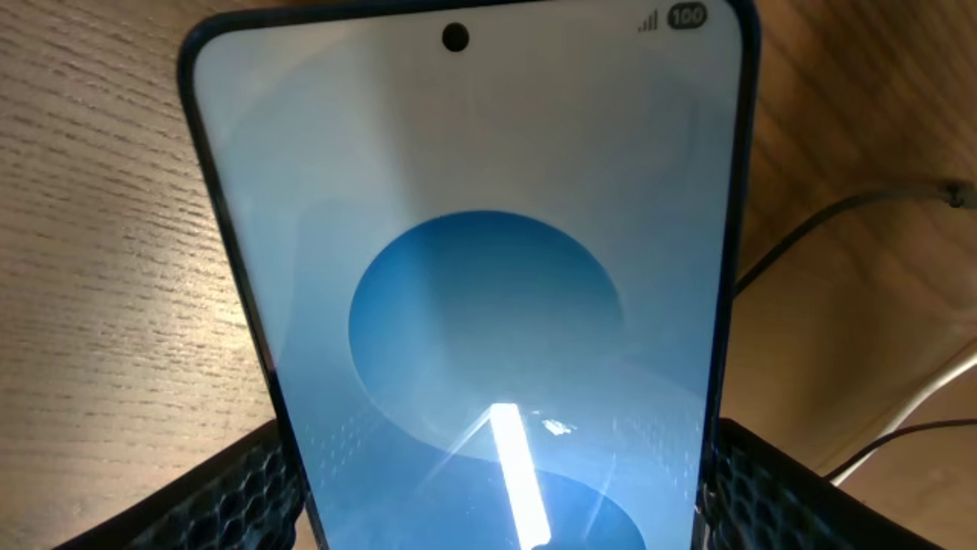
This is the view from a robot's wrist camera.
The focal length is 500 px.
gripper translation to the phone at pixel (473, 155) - left: 0 centimeters / up: 6 centimeters / back: 0 centimeters
